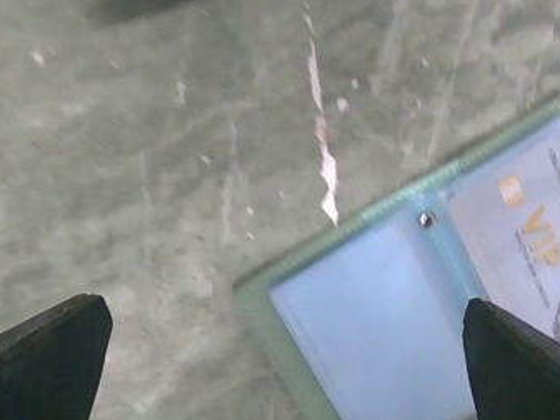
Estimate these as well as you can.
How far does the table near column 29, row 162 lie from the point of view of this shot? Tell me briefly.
That's 22.6 cm.
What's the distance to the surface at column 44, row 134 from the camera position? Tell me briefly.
About 22.5 cm.
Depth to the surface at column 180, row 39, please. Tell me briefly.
The camera is 22.8 cm from the surface at column 180, row 39.
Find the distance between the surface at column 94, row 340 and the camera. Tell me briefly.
14.5 cm.
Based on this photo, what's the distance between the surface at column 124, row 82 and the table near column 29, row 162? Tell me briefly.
Best guess: 4.2 cm.
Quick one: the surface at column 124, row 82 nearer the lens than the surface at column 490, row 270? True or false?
True
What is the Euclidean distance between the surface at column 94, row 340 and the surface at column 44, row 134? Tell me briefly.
Estimated: 10.4 cm.
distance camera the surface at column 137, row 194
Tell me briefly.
It's about 23.5 cm away.
